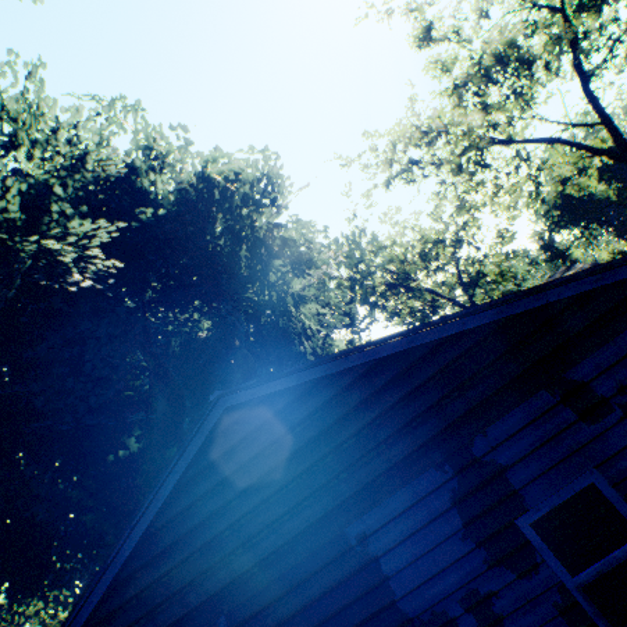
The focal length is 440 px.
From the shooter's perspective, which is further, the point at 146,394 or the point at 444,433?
the point at 146,394

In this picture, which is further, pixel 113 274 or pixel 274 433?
pixel 113 274

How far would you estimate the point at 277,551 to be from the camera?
18.5ft

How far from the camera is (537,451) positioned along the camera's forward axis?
526cm

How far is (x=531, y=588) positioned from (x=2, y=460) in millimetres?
22978

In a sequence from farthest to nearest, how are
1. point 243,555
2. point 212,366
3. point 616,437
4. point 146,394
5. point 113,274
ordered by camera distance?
point 212,366
point 146,394
point 113,274
point 243,555
point 616,437

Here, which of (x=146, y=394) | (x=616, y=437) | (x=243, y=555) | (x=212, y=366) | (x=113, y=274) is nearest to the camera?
(x=616, y=437)

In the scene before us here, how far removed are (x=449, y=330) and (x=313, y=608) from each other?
3757 mm

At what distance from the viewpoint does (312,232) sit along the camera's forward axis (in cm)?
2120

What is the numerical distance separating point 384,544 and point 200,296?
13.7 m

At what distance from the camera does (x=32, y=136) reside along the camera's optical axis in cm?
1381

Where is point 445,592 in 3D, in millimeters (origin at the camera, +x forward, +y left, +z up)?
(5125, -1478, -3182)

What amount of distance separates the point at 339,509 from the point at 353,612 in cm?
115

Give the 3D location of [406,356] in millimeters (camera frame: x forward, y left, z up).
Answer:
(5826, -1170, -562)

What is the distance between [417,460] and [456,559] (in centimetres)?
113

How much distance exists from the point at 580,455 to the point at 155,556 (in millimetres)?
5523

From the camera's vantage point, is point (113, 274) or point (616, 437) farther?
point (113, 274)

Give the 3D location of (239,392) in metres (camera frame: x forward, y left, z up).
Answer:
(5.68, 0.97, -1.03)

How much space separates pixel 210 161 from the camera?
735 inches

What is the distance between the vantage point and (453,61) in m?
26.8

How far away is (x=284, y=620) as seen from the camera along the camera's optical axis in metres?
5.42

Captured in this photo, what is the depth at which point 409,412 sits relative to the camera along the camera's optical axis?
18.6 feet

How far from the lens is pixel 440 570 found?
5189mm
